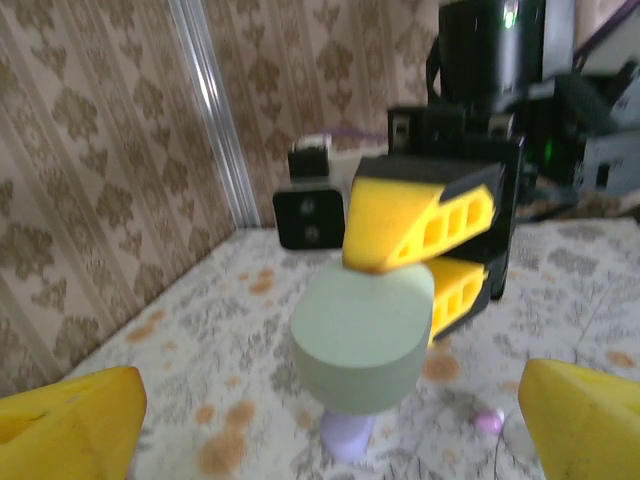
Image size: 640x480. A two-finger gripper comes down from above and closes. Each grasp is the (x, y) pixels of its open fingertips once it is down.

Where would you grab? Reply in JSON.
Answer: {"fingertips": [[489, 405], [489, 443]]}

